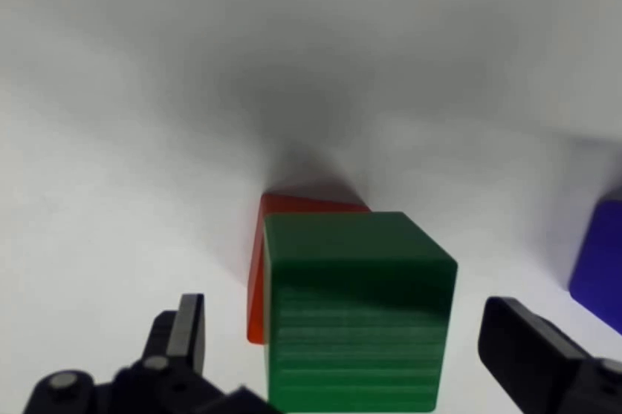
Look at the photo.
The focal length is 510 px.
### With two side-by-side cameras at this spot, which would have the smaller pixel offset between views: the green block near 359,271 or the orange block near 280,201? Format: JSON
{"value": "the orange block"}

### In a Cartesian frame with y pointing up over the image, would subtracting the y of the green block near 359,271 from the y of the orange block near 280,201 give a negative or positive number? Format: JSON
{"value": "positive"}

